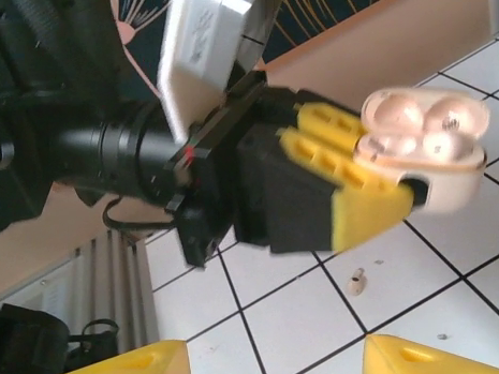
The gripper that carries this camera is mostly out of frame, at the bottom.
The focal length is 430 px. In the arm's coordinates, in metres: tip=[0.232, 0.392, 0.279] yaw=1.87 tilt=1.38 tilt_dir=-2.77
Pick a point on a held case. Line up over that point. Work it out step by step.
Held case: at (426, 140)
Going straight down, the gripper lands: below the picture
Offset right in the picture ≈ 0.060 m
Offset up in the picture ≈ 0.106 m
Picture right, in the arm's axes = (cos(yaw), sin(yaw)) = (cos(1.87), sin(1.87)) = (-0.295, 0.956)
Picture up, in the arm's axes = (-sin(yaw), cos(yaw)) = (-0.956, -0.295)
Move = offset right × picture right + offset up × picture up = 0.060 × (-0.295, 0.956) + 0.106 × (-0.956, -0.295) = (-0.119, 0.026) m
New position = tip + move = (0.232, 0.392) + (-0.119, 0.026) = (0.113, 0.418) m
Distance to move = √((-0.119)² + 0.026²) = 0.122 m
Lined up before moving (within 0.02 m)? 0.122 ≥ 0.02, so no
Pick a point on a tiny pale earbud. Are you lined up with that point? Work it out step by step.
Tiny pale earbud: at (356, 282)
Going straight down, the gripper lands: below the picture
Offset right in the picture ≈ -0.005 m
Offset up in the picture ≈ 0.221 m
Picture right, in the arm's axes = (cos(yaw), sin(yaw)) = (cos(1.87), sin(1.87)) = (-0.295, 0.956)
Picture up, in the arm's axes = (-sin(yaw), cos(yaw)) = (-0.956, -0.295)
Move = offset right × picture right + offset up × picture up = -0.005 × (-0.295, 0.956) + 0.221 × (-0.956, -0.295) = (-0.210, -0.070) m
New position = tip + move = (0.232, 0.392) + (-0.210, -0.070) = (0.022, 0.322) m
Distance to move = √((-0.210)² + (-0.070)²) = 0.221 m
Lined up (within 0.02 m)? 0.221 ≥ 0.02, so no
